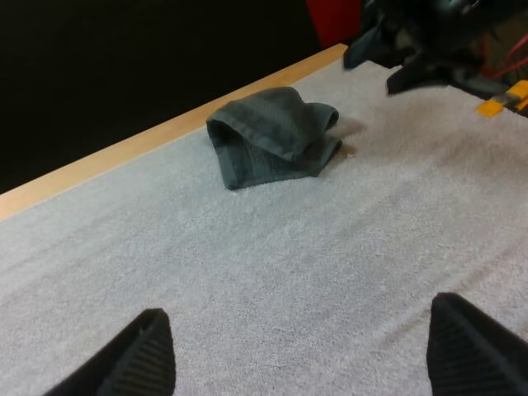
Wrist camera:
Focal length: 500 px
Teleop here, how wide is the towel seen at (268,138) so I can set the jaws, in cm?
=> That'd be about 16.5 cm.
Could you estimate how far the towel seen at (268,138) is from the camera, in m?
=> 0.625 m.
